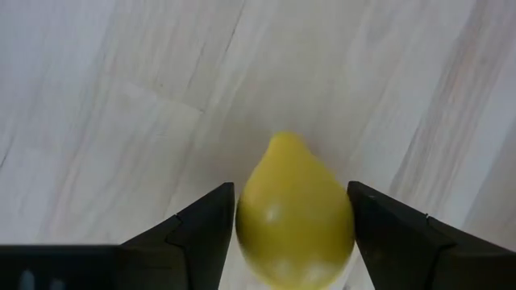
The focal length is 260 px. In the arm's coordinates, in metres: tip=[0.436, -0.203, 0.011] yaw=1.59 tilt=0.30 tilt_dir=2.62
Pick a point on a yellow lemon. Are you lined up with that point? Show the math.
Yellow lemon: at (294, 217)
Going straight down, the gripper lands at: (284, 193)
Error right in the picture ≈ -0.004 m
Error up in the picture ≈ -0.001 m
Picture right, in the arm's axes = (cos(yaw), sin(yaw)) = (cos(1.59), sin(1.59)) = (-0.019, 1.000)
Picture up, in the arm's axes = (-sin(yaw), cos(yaw)) = (-1.000, -0.019)
Move = error right × picture right + error up × picture up = -0.004 × (-0.019, 1.000) + (-0.001) × (-1.000, -0.019) = (0.001, -0.004) m
New position = tip + move = (0.436, -0.203) + (0.001, -0.004) = (0.437, -0.207) m
Length of the move = √(0.001² + (-0.004)²) = 0.004 m
Lined up (within 0.02 m)? 0.004 < 0.02, so yes
